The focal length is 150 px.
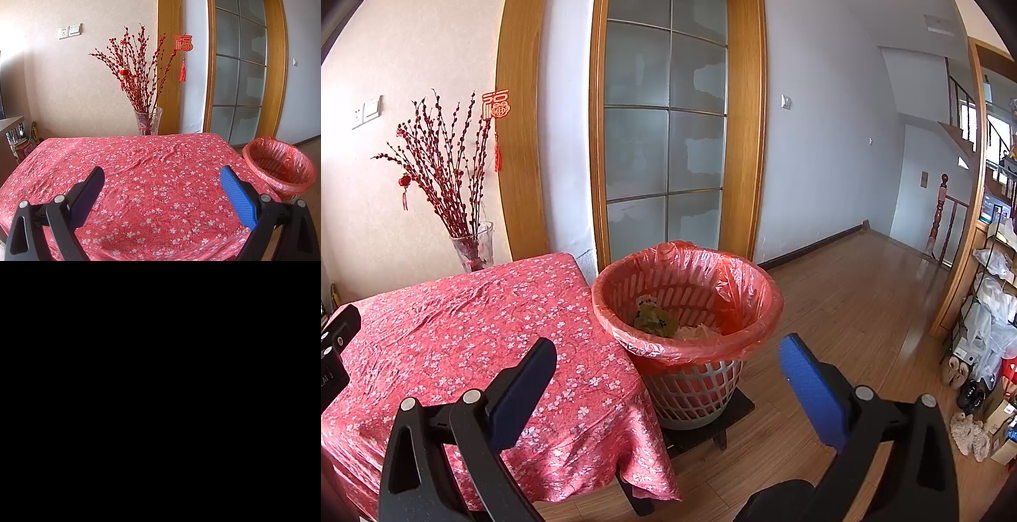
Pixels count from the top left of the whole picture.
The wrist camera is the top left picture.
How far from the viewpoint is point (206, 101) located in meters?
1.04

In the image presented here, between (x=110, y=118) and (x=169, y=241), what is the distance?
927mm

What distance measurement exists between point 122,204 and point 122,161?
149mm

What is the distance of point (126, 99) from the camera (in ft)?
3.15

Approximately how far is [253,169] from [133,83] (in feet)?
1.80

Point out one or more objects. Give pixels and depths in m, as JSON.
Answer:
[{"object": "counter", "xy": [140, 163], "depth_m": 0.374}, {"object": "trash basket", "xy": [281, 166], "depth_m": 0.430}]

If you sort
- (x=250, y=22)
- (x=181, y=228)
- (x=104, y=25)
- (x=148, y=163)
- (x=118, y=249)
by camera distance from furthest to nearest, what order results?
(x=250, y=22), (x=104, y=25), (x=148, y=163), (x=181, y=228), (x=118, y=249)

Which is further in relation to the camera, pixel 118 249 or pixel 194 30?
pixel 194 30

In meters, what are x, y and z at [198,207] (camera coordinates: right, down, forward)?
(0.071, 0.145, 0.243)

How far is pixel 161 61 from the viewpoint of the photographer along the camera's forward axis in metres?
0.88

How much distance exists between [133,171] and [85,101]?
78.5 centimetres

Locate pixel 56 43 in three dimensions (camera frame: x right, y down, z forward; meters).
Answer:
(-0.723, -0.593, 0.700)

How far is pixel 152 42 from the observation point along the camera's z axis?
2.727 ft

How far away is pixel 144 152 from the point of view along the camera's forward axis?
16.65 inches

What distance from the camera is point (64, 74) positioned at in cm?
80.5

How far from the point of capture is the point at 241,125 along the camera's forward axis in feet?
5.21

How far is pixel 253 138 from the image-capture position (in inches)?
67.04

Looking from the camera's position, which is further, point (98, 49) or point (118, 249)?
point (98, 49)
